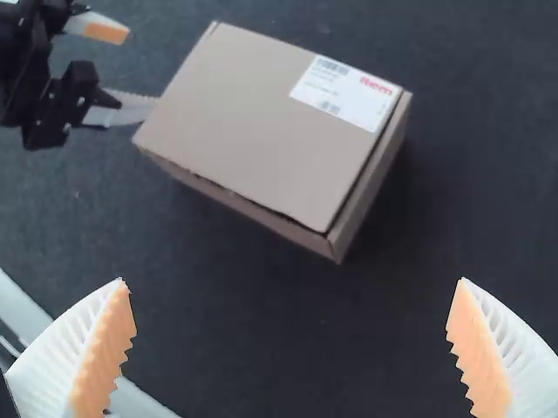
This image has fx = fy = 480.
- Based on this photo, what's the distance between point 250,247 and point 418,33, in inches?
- Approximately 10.7 in
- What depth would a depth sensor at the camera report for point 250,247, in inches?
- Approximately 16.1 in
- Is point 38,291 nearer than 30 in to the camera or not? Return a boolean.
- True
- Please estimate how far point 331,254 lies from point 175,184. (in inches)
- Approximately 6.5 in
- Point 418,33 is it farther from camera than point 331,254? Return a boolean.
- True
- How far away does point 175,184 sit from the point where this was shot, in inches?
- Approximately 17.2 in
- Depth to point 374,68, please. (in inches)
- Approximately 17.1 in
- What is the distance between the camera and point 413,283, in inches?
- Approximately 14.9 in
